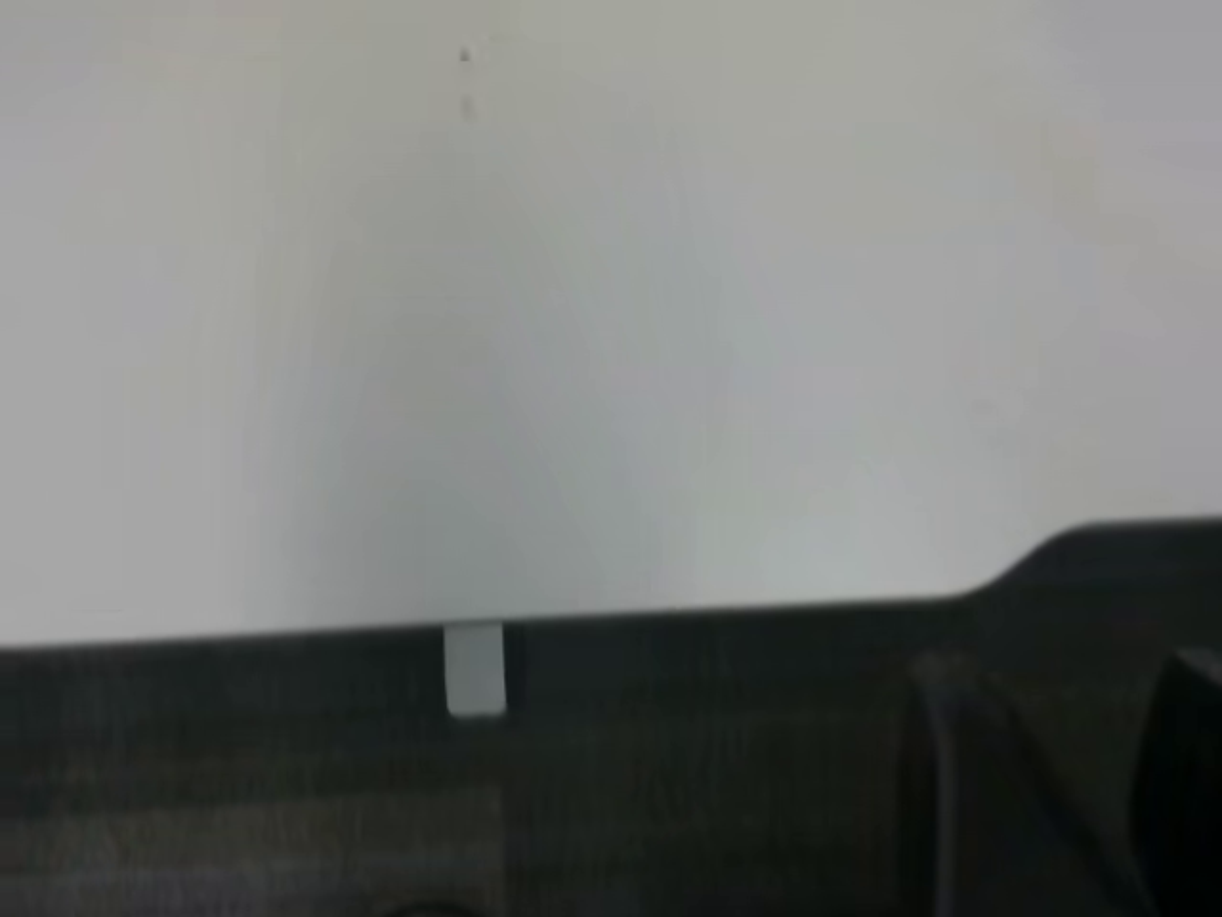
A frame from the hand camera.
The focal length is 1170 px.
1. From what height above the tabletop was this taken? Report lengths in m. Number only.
0.448
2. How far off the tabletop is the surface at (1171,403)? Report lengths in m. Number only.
0.000
